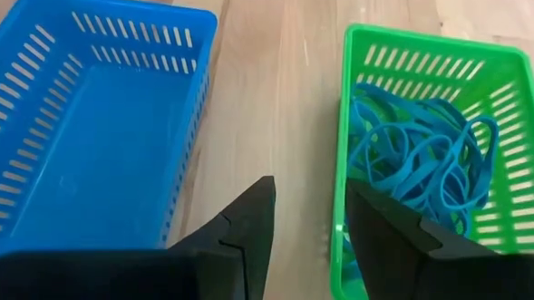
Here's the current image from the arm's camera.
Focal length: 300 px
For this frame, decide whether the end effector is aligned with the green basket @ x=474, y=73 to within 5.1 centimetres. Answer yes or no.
no
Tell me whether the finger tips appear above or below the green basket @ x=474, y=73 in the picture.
below
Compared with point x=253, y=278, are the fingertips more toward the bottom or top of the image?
top
